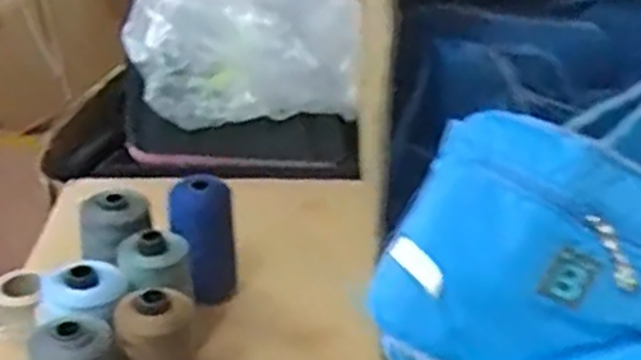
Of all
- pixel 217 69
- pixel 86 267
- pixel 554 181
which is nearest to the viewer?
pixel 554 181

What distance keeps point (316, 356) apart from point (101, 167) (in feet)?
1.59

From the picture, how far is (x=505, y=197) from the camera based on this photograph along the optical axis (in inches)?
21.84

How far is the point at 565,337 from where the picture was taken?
0.58 m

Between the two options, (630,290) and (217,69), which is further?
(217,69)

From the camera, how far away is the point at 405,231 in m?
0.57

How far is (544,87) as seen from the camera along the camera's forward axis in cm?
66.9

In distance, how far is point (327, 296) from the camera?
891mm

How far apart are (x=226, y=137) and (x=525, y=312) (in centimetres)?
59.0

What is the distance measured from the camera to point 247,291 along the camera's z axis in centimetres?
81.8

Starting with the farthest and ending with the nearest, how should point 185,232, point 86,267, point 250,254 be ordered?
point 250,254 > point 185,232 > point 86,267

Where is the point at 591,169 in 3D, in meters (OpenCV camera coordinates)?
(0.172, -0.006, 0.560)

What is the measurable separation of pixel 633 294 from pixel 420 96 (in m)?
0.20

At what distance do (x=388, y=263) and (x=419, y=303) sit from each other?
0.03 metres

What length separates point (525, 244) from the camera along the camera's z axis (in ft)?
1.83

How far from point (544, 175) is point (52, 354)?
352 mm

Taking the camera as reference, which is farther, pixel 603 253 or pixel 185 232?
pixel 185 232

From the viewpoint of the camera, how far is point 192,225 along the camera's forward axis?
756 millimetres

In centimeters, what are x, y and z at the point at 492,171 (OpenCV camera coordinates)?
(10.9, -0.4, 55.2)

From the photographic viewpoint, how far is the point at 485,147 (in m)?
0.55

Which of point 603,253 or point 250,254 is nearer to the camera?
point 603,253

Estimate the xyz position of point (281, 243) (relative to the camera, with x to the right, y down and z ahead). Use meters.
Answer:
(-0.041, 0.066, 0.861)

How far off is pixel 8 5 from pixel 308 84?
1.46 m
